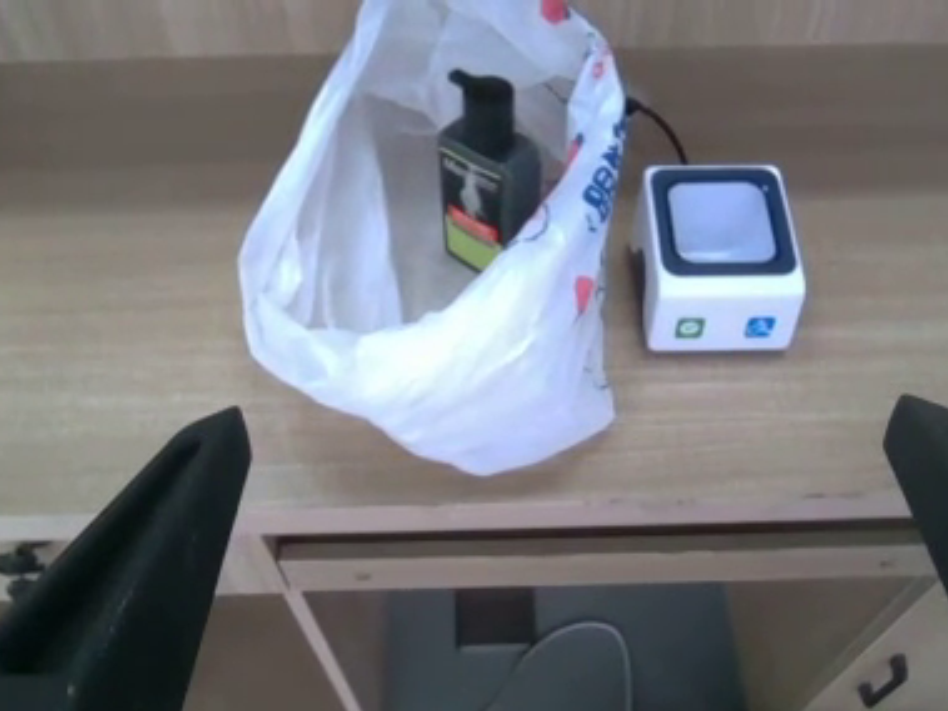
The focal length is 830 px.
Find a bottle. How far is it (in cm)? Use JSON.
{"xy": [491, 161], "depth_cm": 50.2}
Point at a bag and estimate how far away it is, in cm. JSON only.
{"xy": [433, 349], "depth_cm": 42.6}
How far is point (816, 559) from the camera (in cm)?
58.3
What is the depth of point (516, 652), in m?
1.17
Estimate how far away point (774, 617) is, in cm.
100.4
